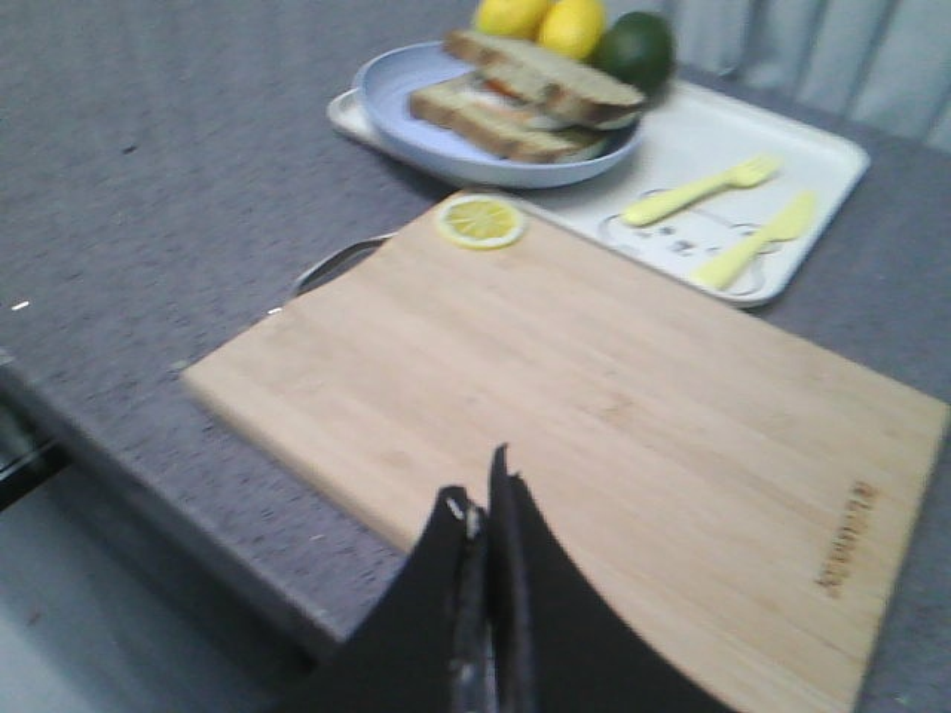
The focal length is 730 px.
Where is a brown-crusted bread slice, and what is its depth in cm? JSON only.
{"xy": [575, 92], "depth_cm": 51.4}
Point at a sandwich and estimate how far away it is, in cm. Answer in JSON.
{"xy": [529, 104], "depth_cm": 54.8}
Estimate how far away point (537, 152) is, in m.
0.527
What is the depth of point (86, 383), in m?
0.380
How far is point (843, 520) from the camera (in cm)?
33.3
